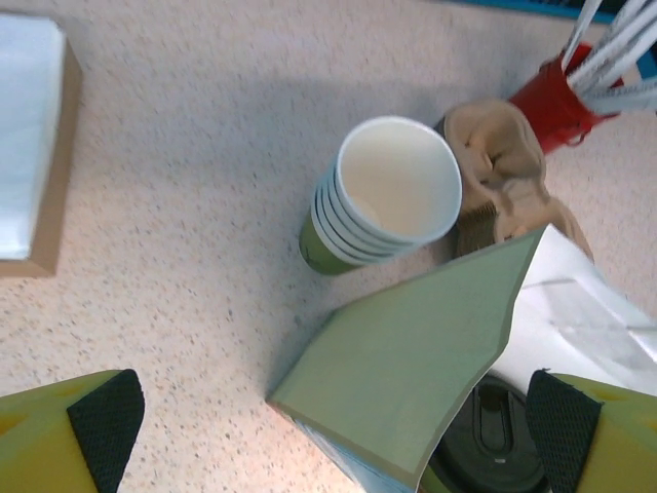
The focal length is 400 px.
<question>Tell me the distance from the viewpoint to the bench @ (205, 102). Answer in cm.</question>
<answer>42.0</answer>
<question>camera to the surface at (376, 380) distance pls
Answer in cm.</question>
<answer>18.6</answer>
<question>Tell me how far into the scene the surface at (485, 106) sits, measured from the camera. Answer in cm.</question>
<answer>39.8</answer>
